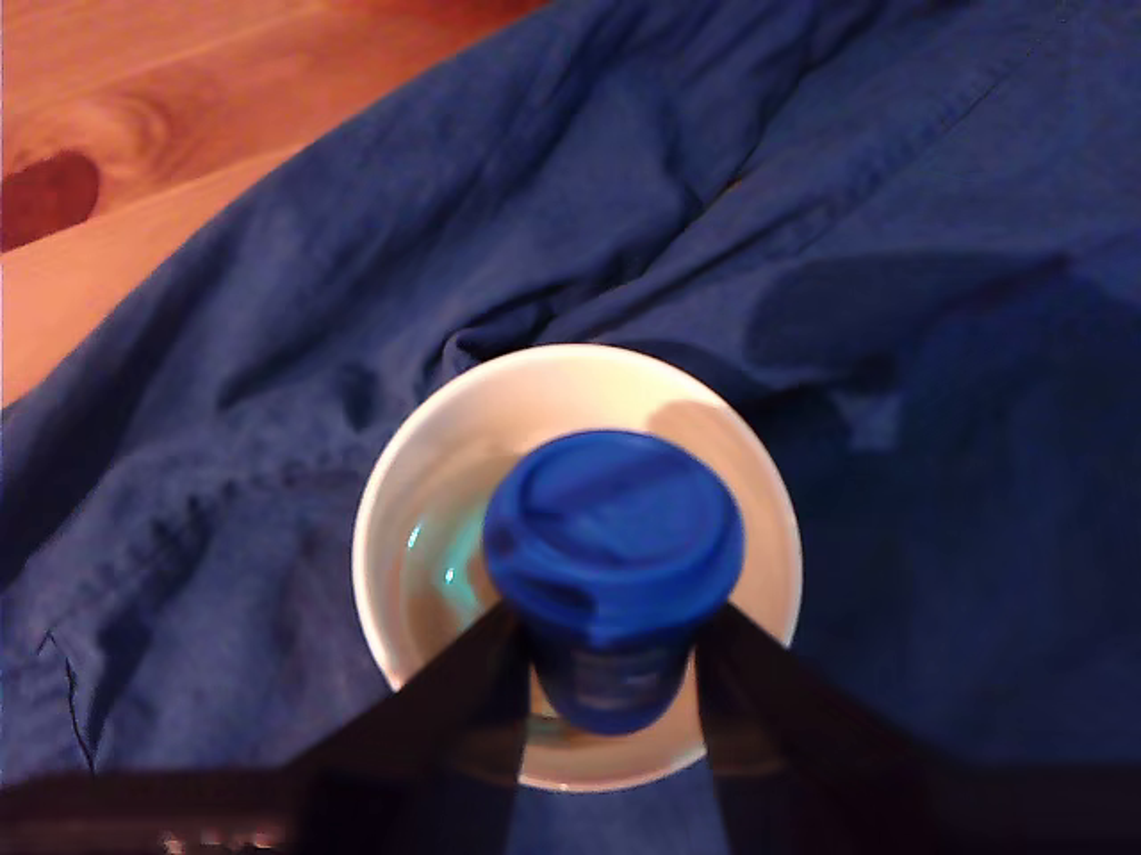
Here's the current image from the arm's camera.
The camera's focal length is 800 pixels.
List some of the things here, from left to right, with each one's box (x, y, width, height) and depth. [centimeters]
1. blue cloth: [0, 0, 1141, 855]; 22.0 cm
2. white bowl: [353, 346, 449, 445]; 16.3 cm

